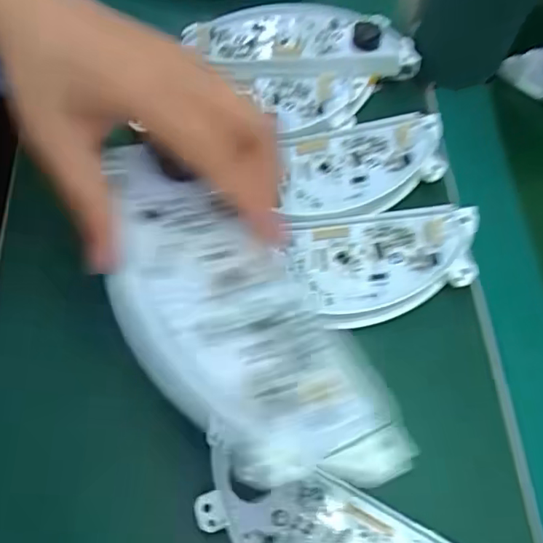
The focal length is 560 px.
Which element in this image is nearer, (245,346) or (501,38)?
(245,346)

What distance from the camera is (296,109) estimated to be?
389 millimetres

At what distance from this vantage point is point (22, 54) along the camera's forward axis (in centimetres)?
21.9

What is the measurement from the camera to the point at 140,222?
0.23m

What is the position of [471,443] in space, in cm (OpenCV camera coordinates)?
(16.1, 13.8, 46.0)

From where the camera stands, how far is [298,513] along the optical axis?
0.893 feet

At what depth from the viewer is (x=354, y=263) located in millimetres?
334

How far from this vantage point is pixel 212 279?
0.22 meters

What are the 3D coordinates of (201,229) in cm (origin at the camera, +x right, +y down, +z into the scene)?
(-2.9, -1.8, 23.0)

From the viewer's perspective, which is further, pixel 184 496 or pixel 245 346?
pixel 184 496

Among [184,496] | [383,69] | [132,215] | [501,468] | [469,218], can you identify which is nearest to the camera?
[132,215]

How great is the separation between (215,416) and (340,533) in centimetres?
11.2

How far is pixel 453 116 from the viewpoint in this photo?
1.408ft

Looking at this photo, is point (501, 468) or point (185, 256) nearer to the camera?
point (185, 256)

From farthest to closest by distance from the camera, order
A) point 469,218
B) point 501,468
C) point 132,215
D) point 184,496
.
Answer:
point 501,468 > point 469,218 > point 184,496 > point 132,215

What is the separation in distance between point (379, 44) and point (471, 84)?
0.08 metres

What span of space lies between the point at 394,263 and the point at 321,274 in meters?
0.05

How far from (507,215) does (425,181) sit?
142 mm

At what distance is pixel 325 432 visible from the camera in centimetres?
20.2

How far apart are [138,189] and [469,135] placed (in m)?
0.30

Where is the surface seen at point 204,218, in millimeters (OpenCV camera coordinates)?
(-29, -22, 233)

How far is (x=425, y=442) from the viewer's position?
47.2 cm

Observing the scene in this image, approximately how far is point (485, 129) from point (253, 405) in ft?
1.09
